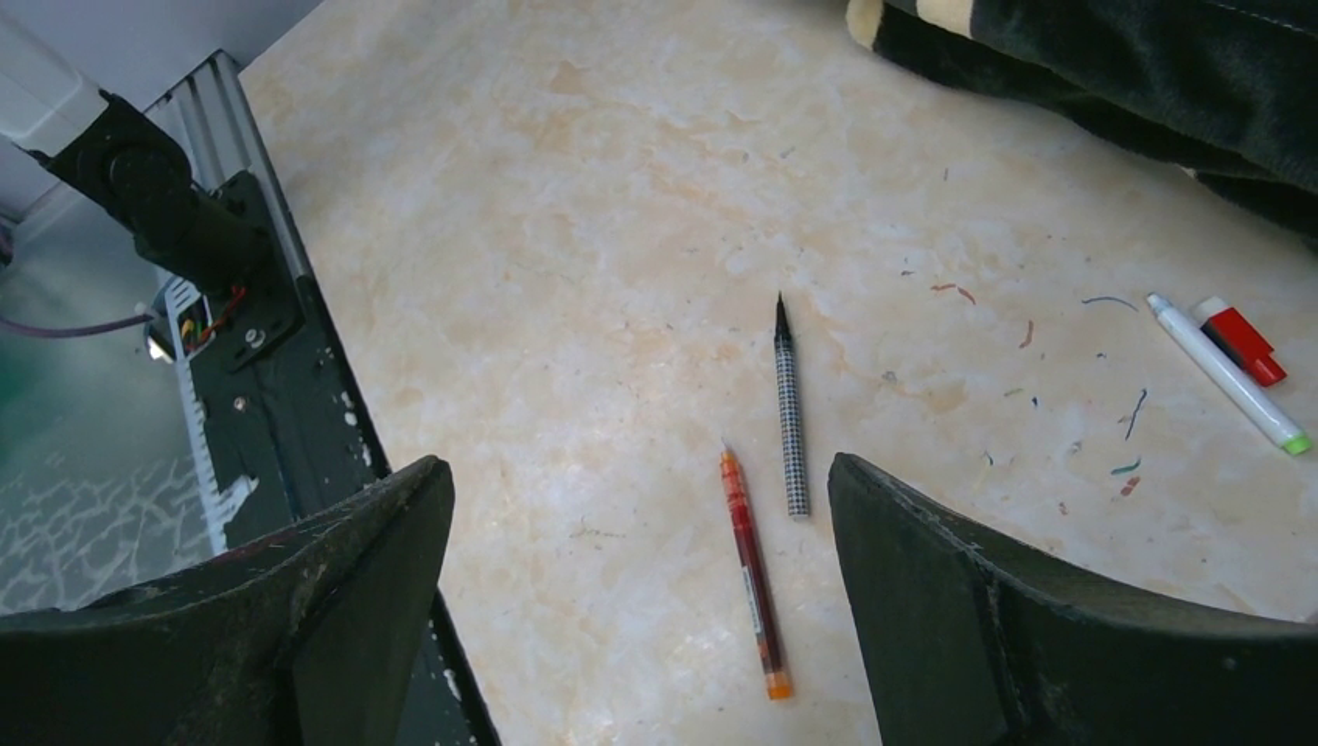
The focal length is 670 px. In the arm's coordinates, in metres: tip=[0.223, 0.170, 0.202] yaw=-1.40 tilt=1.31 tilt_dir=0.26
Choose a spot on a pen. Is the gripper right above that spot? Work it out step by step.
Pen: pixel (743, 527)
Going straight down, the gripper lands at: (779, 581)
Gap right in the picture: about -0.014 m
Gap up in the picture: about 0.025 m
Picture right, in the arm's axes = (cos(yaw), sin(yaw)) = (cos(-1.40), sin(-1.40)) = (0.170, -0.985)
Picture up, in the arm's axes = (-sin(yaw), cos(yaw)) = (0.985, 0.170)
Move = gap right * picture right + gap up * picture up = -0.014 * (0.170, -0.985) + 0.025 * (0.985, 0.170) = (0.022, 0.018) m
Target = tip + move = (0.223, 0.170) + (0.022, 0.018) = (0.245, 0.188) m
Distance to move = sqrt(0.022^2 + 0.018^2) = 0.028 m
Lined up (within 0.02 m)? 0.028 >= 0.02, so no
